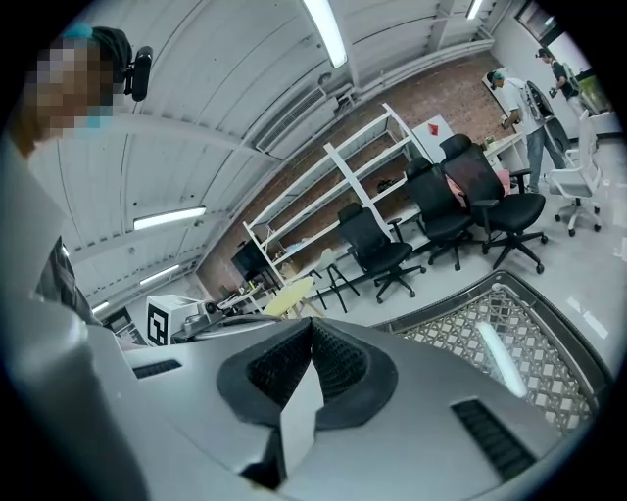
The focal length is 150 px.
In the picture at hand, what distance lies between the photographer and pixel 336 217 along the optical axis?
2662 mm

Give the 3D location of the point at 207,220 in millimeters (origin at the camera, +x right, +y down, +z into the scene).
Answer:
(-2428, -641, 2950)

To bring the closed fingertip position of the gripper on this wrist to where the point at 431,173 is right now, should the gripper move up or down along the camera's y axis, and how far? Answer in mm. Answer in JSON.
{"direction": "up", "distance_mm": 916}

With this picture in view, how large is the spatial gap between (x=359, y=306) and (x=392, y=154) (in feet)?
7.37

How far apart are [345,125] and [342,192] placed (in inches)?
47.39

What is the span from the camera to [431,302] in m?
1.07

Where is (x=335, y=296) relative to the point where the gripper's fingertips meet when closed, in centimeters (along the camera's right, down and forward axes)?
(36.6, 72.2, 224.4)

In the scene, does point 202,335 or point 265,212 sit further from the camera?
point 265,212

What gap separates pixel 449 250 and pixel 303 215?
7.072 ft

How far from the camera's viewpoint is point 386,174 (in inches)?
84.55

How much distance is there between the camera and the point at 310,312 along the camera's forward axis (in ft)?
7.69

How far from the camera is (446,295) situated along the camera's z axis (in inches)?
39.82

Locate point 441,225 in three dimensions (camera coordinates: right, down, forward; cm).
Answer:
(129.6, -23.5, 122.9)

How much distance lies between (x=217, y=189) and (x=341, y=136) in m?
2.52

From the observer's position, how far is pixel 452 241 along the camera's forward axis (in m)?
1.35

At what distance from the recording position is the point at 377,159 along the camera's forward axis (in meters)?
1.64

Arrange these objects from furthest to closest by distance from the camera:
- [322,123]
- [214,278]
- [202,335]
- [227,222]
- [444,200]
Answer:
[214,278], [227,222], [322,123], [444,200], [202,335]

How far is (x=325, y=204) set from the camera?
266.1 cm

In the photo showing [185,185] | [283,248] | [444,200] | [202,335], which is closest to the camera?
[202,335]

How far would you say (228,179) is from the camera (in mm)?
2515

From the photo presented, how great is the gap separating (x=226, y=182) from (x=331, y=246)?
2423mm

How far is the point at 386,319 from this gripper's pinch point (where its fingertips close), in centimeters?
150.7

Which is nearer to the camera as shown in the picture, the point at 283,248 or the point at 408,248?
the point at 408,248

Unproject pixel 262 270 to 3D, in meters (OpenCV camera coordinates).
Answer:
(-1.158, 0.494, 3.227)

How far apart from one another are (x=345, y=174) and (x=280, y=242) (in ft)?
6.57

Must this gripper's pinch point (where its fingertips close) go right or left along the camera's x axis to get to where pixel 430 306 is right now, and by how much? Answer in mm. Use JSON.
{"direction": "right", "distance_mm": 392}

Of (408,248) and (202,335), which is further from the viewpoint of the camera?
(408,248)
